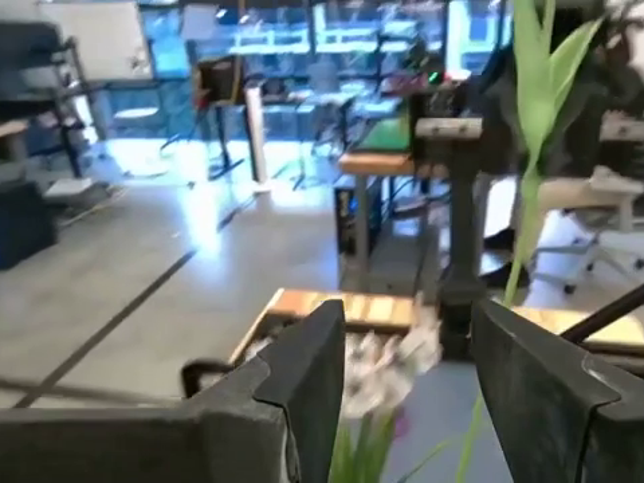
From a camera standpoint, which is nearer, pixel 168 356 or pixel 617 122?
pixel 617 122

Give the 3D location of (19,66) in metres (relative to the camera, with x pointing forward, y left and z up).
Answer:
(3.487, 2.245, 1.308)

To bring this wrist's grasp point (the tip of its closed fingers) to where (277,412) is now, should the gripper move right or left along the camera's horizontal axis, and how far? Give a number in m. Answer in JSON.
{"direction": "left", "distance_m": 0.028}

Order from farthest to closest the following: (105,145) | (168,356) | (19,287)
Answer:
(105,145) → (19,287) → (168,356)

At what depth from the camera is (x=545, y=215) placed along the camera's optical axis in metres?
2.27

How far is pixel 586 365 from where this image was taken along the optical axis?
65mm

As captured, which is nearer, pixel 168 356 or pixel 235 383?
pixel 235 383

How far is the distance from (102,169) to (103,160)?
0.31 metres

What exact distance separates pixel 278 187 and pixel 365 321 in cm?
344.9

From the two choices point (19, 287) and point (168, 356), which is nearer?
point (168, 356)

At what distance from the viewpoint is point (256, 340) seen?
0.84 m

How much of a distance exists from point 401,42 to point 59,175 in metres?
3.47

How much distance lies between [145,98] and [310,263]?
325.8cm

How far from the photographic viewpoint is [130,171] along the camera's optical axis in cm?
476.8

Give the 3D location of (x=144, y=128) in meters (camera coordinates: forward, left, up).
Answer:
(5.066, 1.962, 1.262)

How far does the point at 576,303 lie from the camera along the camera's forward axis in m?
2.22

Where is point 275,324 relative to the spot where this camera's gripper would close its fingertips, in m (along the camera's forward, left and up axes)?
(0.761, 0.110, -0.143)

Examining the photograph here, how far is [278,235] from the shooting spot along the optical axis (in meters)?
3.28

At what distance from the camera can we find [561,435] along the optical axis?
61mm

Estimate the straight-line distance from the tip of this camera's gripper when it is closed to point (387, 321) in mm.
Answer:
771

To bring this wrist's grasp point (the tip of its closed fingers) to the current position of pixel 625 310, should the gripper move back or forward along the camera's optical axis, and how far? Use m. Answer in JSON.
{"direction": "forward", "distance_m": 0.524}

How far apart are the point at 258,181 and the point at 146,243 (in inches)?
48.62

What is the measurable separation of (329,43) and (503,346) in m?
4.64

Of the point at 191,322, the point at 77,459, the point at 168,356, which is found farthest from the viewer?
the point at 191,322

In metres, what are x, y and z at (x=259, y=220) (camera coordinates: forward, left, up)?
(3.569, 0.490, 0.166)

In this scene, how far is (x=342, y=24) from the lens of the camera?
4215mm

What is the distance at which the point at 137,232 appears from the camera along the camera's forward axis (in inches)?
136.69
